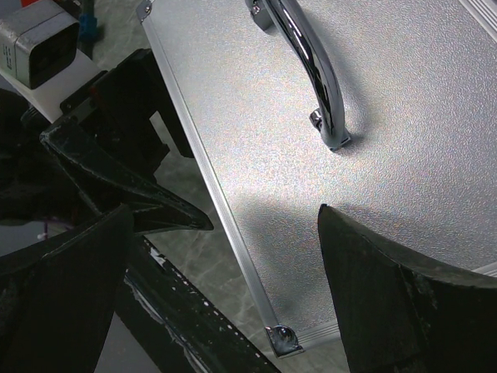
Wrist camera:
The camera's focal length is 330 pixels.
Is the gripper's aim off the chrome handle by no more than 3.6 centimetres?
Nope.
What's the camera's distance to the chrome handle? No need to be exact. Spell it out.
Thirteen centimetres.
